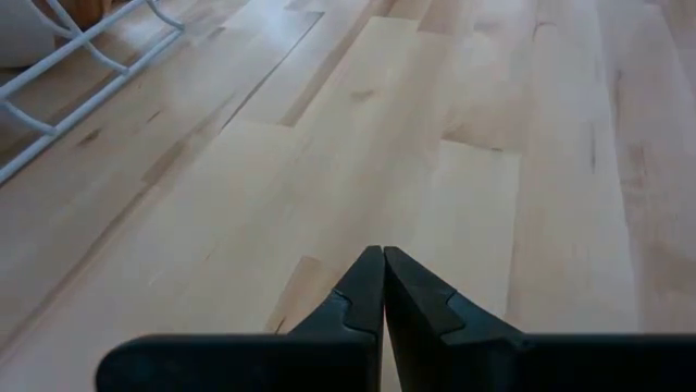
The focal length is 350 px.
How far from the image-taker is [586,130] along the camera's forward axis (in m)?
0.195

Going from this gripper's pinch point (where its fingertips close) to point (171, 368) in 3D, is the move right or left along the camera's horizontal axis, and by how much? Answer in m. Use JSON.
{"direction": "left", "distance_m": 0.028}

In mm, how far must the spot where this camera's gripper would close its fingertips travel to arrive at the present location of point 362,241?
53

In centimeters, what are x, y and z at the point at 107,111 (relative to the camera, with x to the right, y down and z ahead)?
(-17.3, -6.2, 24.7)

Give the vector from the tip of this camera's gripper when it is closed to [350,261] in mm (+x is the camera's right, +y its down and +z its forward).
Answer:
(-10, 9, 46)

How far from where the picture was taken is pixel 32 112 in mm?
250

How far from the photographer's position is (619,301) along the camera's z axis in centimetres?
13.5

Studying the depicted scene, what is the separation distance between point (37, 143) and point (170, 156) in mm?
93

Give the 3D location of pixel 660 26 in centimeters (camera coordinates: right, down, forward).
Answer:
(23.0, -12.8, 26.0)

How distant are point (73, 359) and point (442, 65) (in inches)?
10.21

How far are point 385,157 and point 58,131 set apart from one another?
0.712ft

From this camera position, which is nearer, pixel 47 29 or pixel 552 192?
pixel 552 192

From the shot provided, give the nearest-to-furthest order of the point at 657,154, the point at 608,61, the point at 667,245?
1. the point at 667,245
2. the point at 657,154
3. the point at 608,61

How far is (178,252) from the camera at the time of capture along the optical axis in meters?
0.167

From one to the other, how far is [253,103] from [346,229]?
0.123m

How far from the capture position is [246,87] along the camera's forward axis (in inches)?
9.88

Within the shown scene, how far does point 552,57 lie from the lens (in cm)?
24.4

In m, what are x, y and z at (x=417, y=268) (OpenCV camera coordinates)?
(0.016, 0.017, 0.087)

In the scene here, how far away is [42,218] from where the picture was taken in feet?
0.615

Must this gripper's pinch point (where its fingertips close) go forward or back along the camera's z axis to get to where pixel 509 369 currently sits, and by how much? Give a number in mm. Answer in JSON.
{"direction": "back", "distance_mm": 71}

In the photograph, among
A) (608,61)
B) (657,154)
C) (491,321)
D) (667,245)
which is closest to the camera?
(491,321)

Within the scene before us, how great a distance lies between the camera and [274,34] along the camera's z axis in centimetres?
30.0

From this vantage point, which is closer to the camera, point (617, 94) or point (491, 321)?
point (491, 321)

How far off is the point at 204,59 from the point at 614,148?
0.289 meters

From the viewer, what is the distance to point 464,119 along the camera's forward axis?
210 millimetres

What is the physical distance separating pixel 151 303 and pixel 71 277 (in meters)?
0.047
